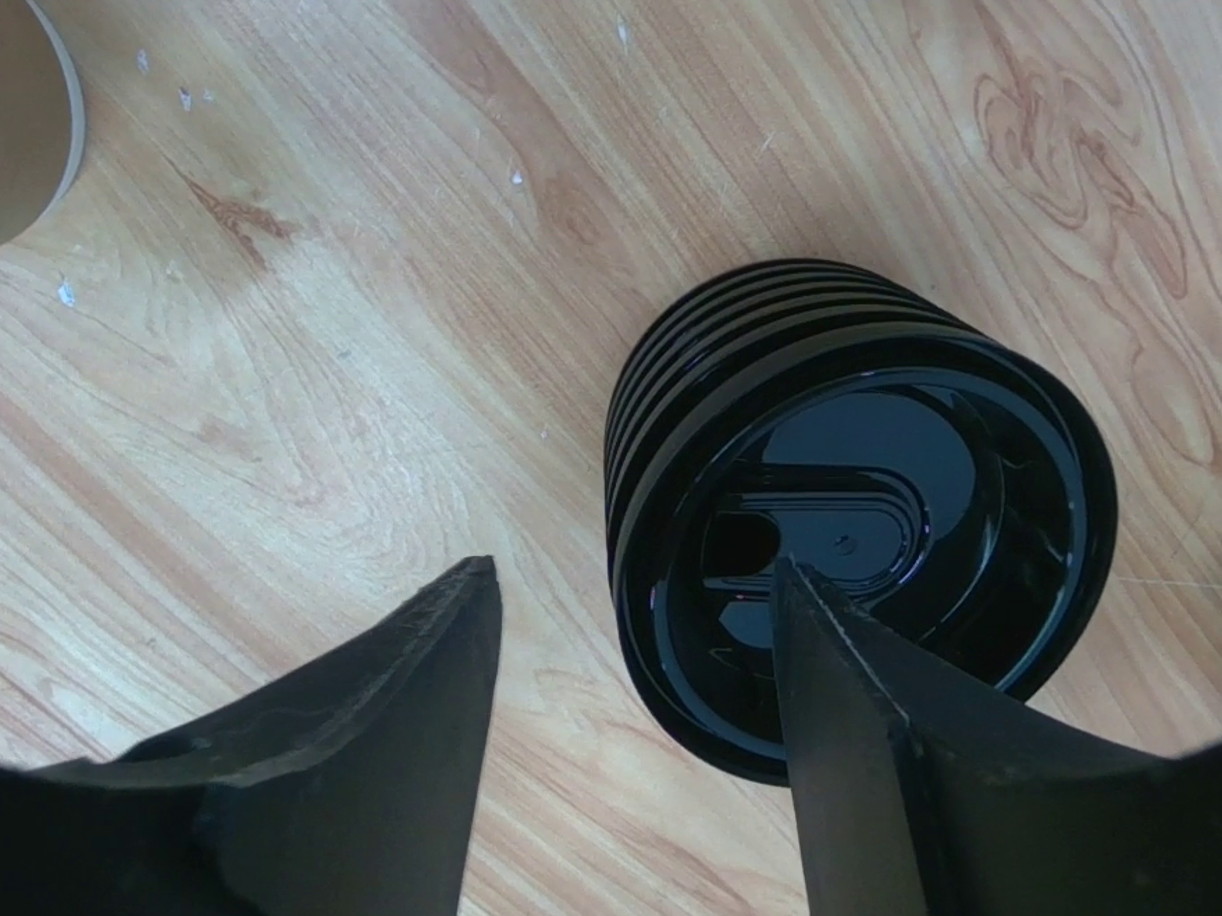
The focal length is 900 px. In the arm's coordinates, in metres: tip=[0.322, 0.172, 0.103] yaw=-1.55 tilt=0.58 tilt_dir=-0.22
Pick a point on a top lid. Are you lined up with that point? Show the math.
Top lid: pixel (897, 513)
Where the gripper would land: (630, 574)
Error right in the picture: about 0.053 m
Error up in the picture: about 0.003 m
Picture right, in the arm's axes = (cos(yaw), sin(yaw)) = (cos(-1.55), sin(-1.55)) = (0.021, -1.000)
Picture up, in the arm's axes = (-sin(yaw), cos(yaw)) = (1.000, 0.021)
Move = error right * picture right + error up * picture up = 0.053 * (0.021, -1.000) + 0.003 * (1.000, 0.021) = (0.004, -0.053) m
Target = tip + move = (0.322, 0.172) + (0.004, -0.053) = (0.326, 0.119) m
Distance to move = sqrt(0.004^2 + (-0.053)^2) = 0.053 m
Lined up (within 0.02 m)? 0.053 >= 0.02, so no
